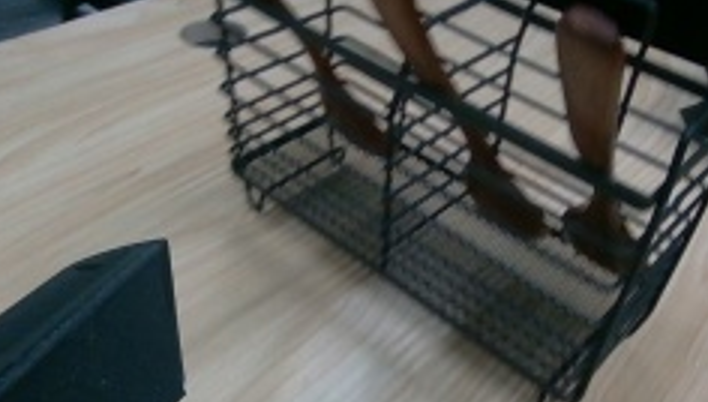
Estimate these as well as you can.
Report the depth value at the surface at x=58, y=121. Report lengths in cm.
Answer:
41.8 cm.
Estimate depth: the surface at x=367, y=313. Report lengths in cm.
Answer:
30.2 cm.
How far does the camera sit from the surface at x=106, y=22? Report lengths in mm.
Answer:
521 mm.
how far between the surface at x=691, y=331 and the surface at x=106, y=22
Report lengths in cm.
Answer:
45.7 cm.
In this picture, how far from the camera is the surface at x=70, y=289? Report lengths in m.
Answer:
0.078 m.
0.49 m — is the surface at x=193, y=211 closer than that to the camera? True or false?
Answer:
True.
